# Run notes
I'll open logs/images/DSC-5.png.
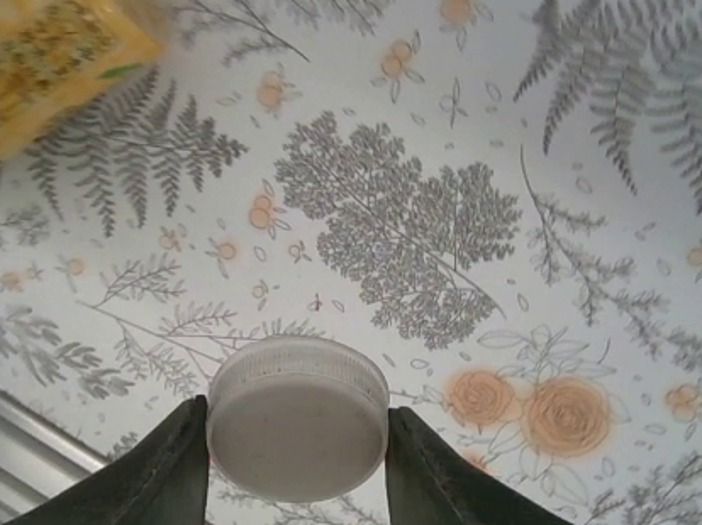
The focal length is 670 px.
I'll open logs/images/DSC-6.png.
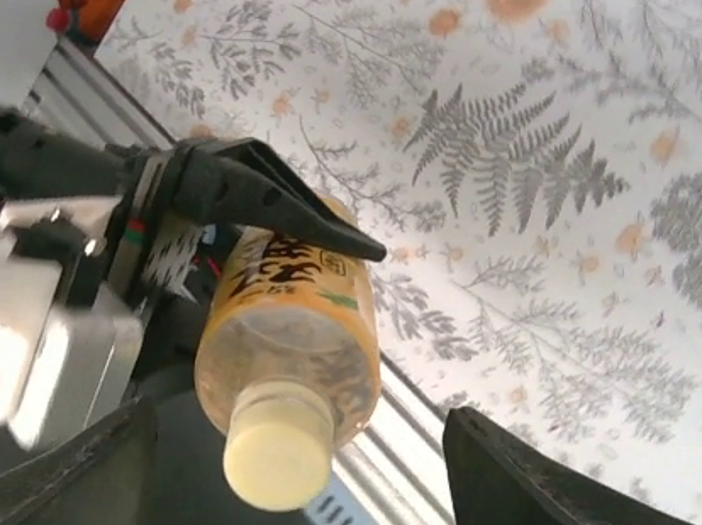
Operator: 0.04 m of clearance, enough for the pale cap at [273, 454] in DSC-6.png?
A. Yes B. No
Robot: A.
